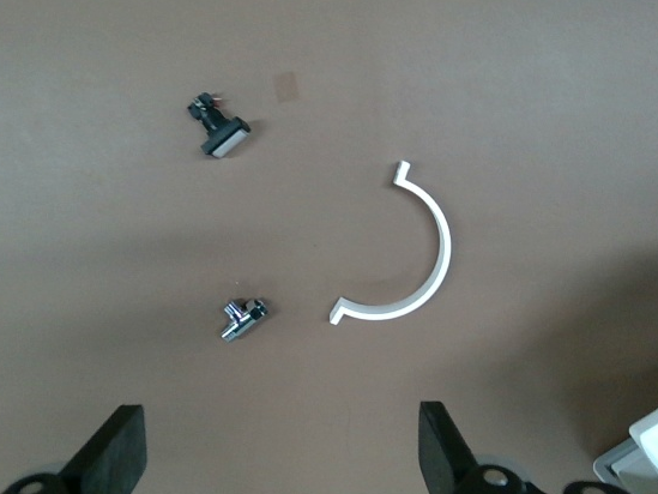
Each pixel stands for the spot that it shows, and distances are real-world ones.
Q1. Please compute the straight-line distance between the point at (x=50, y=290) and the point at (x=421, y=276). Roughly is fine.
A1. roughly 434 mm

Q2. How far back from the lens is the point at (x=553, y=116)? Roughly is fine.
A2. Approximately 493 mm.

Q3. Distance of the point at (x=50, y=290) from the lens? Roughly is fine.
A3. The depth is 538 mm.

Q4. Estimate depth: the point at (x=267, y=355). Roughly is fine.
A4. 550 mm from the camera.

Q5. What's the distance from my viewpoint to the point at (x=421, y=276)? Roughly is fine.
A5. Around 529 mm.

Q6. What's the distance to the point at (x=578, y=24) from the camera position? Roughly is fine.
A6. 475 mm from the camera.

Q7. I'd like the distance from the camera to the point at (x=406, y=130). Roughly is fine.
A7. Close to 498 mm.

Q8. camera to the point at (x=116, y=378) distance pls
Roughly is fine.
A8. The camera is 558 mm from the point at (x=116, y=378).

